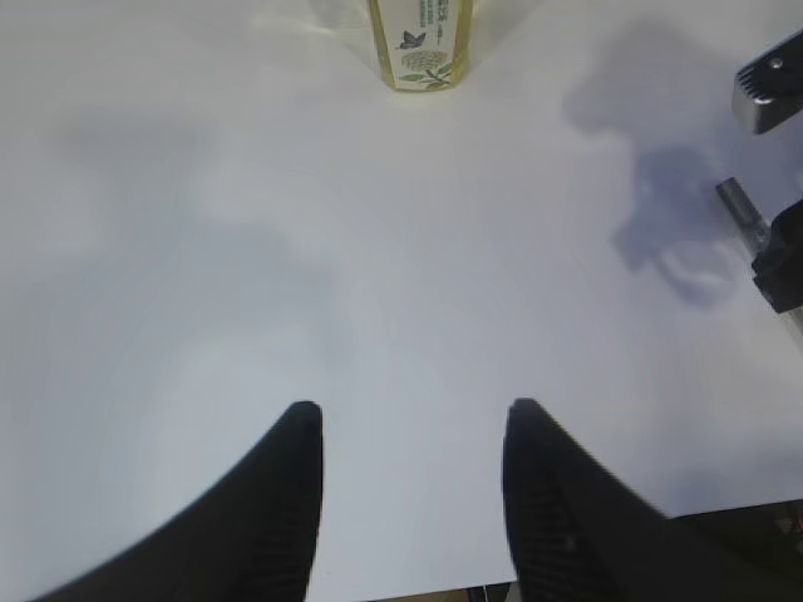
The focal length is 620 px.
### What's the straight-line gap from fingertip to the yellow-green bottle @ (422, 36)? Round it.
About 0.29 meters straight-line.

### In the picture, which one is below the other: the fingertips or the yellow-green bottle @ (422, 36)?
In the picture, the fingertips are below the yellow-green bottle @ (422, 36).

